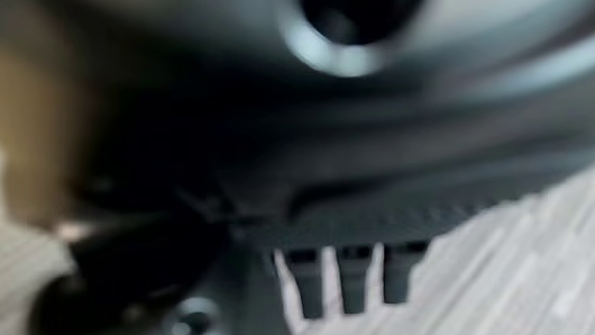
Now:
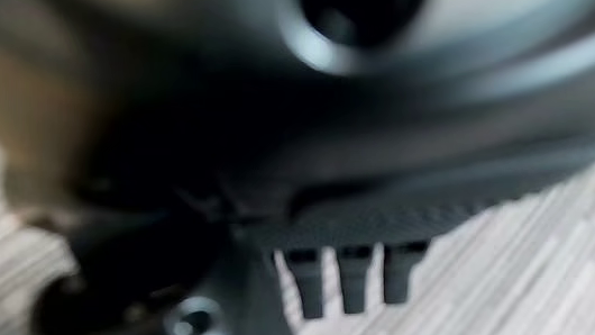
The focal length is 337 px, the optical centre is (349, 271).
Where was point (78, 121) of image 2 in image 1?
on the gripper
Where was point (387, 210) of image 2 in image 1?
on the gripper
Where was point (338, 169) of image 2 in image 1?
on the gripper
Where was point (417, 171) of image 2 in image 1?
on the gripper
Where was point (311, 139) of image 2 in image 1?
on the gripper
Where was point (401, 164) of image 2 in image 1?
on the gripper
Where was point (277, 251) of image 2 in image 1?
on the gripper
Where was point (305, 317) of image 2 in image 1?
on the gripper
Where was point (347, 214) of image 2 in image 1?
on the gripper
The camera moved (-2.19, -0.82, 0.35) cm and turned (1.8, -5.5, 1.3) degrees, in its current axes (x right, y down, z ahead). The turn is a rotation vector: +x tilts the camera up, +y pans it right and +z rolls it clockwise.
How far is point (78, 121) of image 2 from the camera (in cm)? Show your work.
Same point in image 1: it moves with the camera, so can't triangulate
Depth by eye ≈ 4.7 cm
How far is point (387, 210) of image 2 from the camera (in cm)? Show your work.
Same point in image 1: it moves with the camera, so can't triangulate
Depth by eye ≈ 6.4 cm
